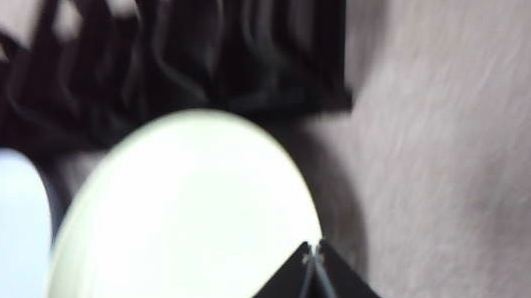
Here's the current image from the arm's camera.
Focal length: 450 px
how far is the hand from the green plate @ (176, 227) at the finger tips
approx 17.0cm
